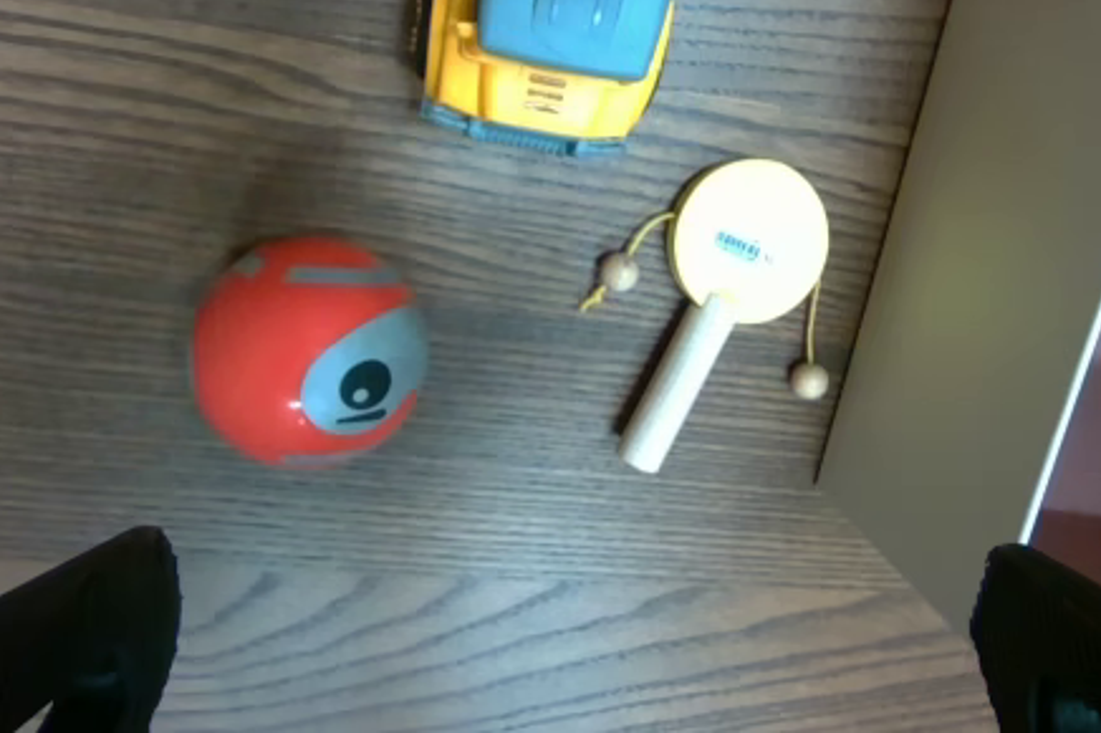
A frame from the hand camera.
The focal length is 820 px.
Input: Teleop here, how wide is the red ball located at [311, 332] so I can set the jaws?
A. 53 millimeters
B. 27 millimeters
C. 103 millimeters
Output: A
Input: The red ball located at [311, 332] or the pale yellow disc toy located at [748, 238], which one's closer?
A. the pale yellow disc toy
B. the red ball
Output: B
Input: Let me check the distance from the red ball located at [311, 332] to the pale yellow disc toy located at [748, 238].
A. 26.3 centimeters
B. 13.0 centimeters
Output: B
